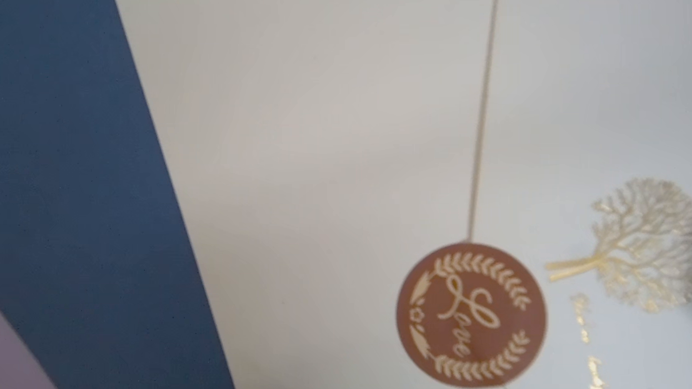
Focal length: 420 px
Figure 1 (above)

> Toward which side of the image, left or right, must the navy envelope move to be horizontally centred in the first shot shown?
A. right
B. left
A. right
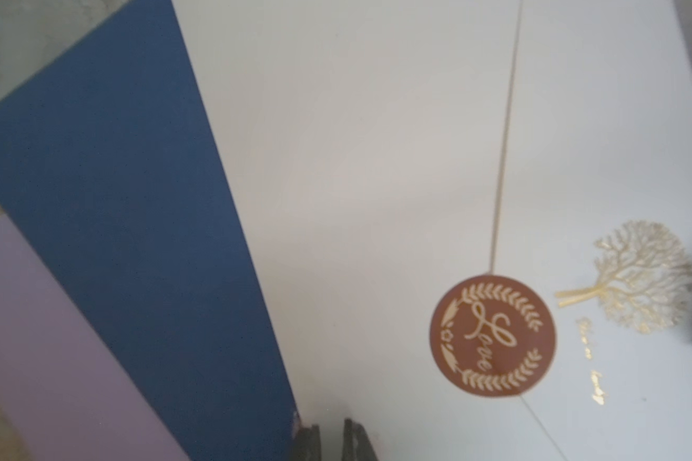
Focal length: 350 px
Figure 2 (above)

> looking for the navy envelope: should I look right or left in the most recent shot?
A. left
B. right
A. left
